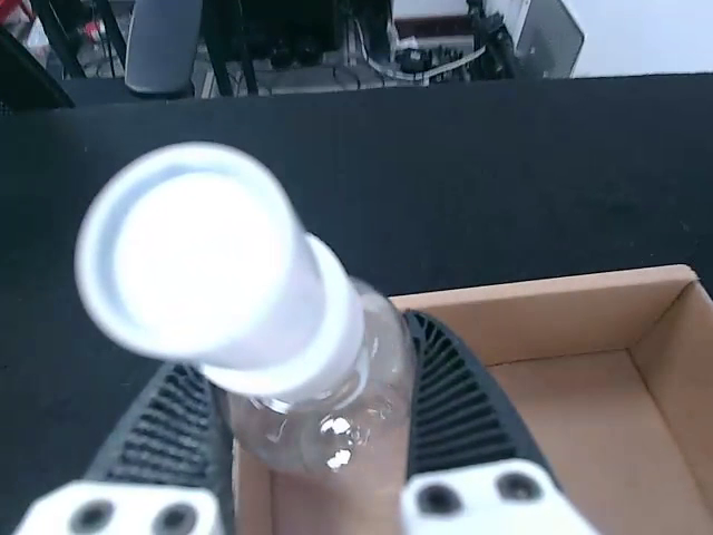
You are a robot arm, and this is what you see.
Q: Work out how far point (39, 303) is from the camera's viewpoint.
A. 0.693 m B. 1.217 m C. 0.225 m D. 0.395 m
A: C.
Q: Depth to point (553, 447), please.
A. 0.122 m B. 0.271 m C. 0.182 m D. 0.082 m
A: C.
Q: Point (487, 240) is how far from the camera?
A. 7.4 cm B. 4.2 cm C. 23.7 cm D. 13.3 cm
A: C.
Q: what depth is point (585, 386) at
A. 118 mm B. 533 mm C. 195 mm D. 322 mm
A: C.
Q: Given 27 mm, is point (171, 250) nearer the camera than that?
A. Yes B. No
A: B.
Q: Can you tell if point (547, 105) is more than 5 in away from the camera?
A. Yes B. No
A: A.
